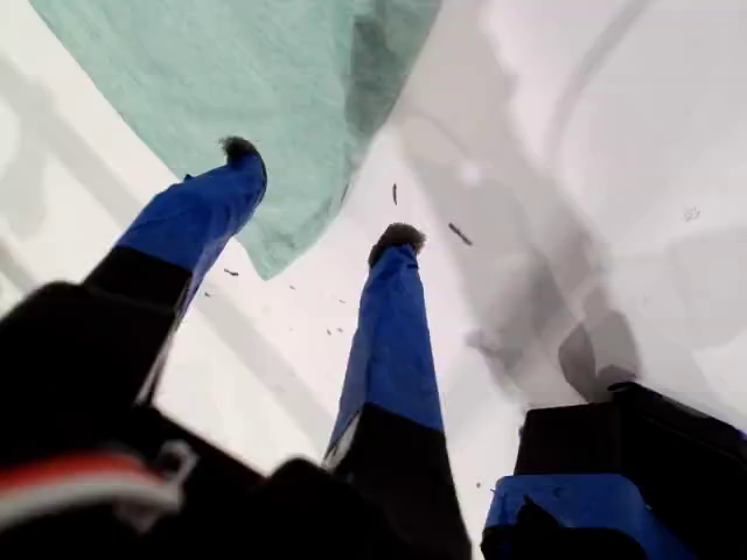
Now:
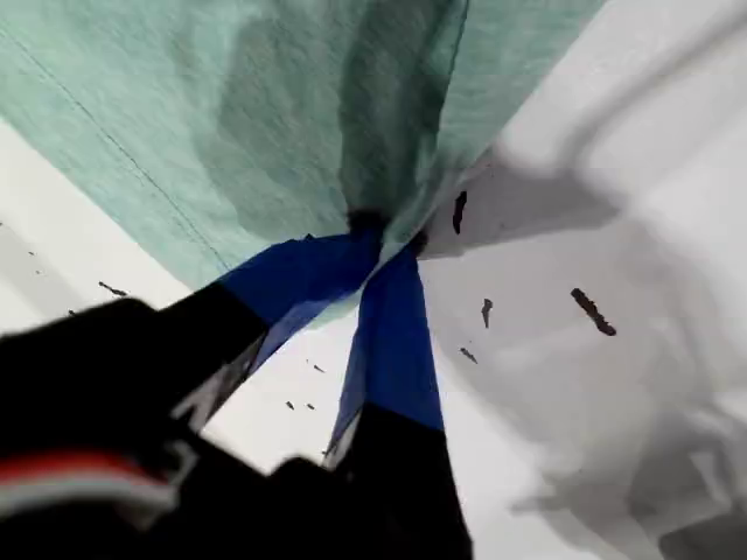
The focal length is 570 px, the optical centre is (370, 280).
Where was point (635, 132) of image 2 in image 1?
[483, 119]
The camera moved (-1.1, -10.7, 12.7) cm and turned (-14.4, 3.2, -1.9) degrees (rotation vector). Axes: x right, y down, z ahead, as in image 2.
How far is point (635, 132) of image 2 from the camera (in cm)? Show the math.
In image 1: (483, 119)
Lens distortion: small
With the camera's turn undone = (483, 119) rotated by (14.4, -3.2, 1.9) degrees = (469, -45)
Shift in y = -45 - 132 = -177 px
Pixels from centre = -45 - 280 = -325 px
Depth = (focal length * move down - pixels from centre * move ahead) / shift = (570 * (-10.7) - (-325) * 12.7) / (-177) = (-6099 - (-4127.5)) / (-177) = -1971.5 / (-177) = 11.1 cm
